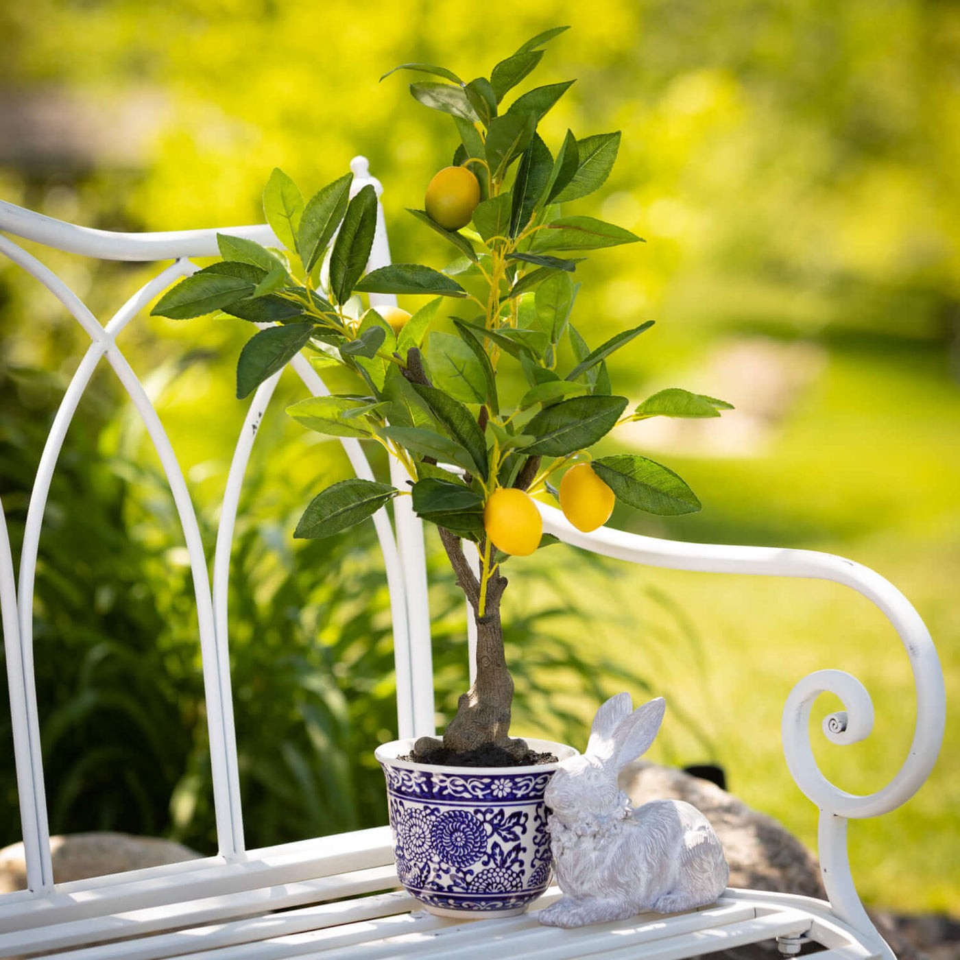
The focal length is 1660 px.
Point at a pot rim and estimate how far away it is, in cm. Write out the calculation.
Location: (535, 744)
Edges: (377, 760), (577, 756)
Apparent span = √((577 − 377)² + (760 − 756)²) = 200 px
Real span ≈ 15.0 cm
Depth = focal length × real span ÷ apparent span = 1660 × 15.0 ÷ 200 = 124.5 cm
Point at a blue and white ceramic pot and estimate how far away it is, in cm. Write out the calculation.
Location: (470, 832)
Edges: (376, 755), (548, 883)
Apparent span = √((548 − 376)² + (883 − 755)²) = 214 px
Real span ≈ 15.4 cm
Depth = focal length × real span ÷ apparent span = 1660 × 15.4 ÷ 214 = 119.5 cm
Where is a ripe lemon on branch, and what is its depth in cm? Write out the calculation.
Location: (452, 198)
Edges: (443, 227), (463, 167)
Apparent span = √((463 − 443)² + (227 − 167)²) = 63 px
Real span ≈ 4.4 cm
Depth = focal length × real span ÷ apparent span = 1660 × 4.4 ÷ 63 = 115.9 cm
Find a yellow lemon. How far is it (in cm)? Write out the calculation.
Location: (585, 498)
Edges: (574, 467), (595, 529)
Apparent span = √((595 − 574)² + (529 − 467)²) = 65 px
Real span ≈ 4.7 cm
Depth = focal length × real span ÷ apparent span = 1660 × 4.7 ÷ 65 = 120.0 cm
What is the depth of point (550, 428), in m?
1.14
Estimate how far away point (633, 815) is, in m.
1.21
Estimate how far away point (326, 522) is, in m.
1.16
